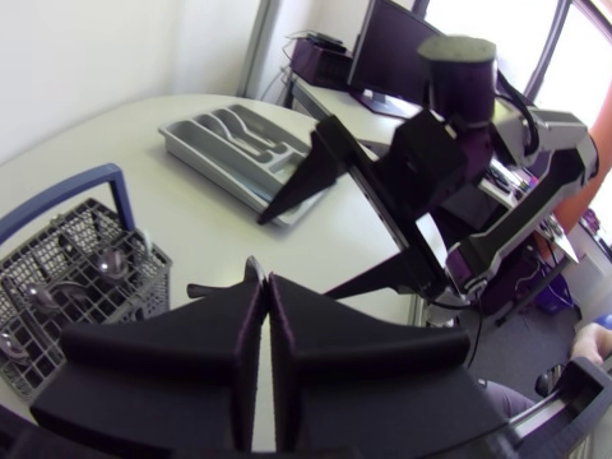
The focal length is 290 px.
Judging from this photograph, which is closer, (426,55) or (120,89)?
(426,55)

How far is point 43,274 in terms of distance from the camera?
0.20m

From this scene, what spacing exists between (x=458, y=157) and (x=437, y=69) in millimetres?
65

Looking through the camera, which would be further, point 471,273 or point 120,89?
point 120,89

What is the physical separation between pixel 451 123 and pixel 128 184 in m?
0.53

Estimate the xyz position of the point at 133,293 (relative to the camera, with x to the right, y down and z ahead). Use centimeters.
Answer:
(-16.0, 6.4, 23.2)

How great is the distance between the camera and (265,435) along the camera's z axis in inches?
11.18

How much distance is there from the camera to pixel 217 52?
97.4 centimetres

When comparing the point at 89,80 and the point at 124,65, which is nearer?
the point at 89,80

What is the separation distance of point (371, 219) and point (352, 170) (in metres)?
0.46

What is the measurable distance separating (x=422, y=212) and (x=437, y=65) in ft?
0.34

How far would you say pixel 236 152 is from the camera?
579mm

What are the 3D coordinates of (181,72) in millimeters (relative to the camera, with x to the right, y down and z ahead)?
(-431, -563, 851)

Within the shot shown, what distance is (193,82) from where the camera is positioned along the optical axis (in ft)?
3.11

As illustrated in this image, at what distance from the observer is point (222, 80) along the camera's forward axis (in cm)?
113.7

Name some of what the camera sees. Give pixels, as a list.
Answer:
- grey drawer tray (227,142)

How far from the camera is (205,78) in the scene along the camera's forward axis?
1.01 m

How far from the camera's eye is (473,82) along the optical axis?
15.2 centimetres
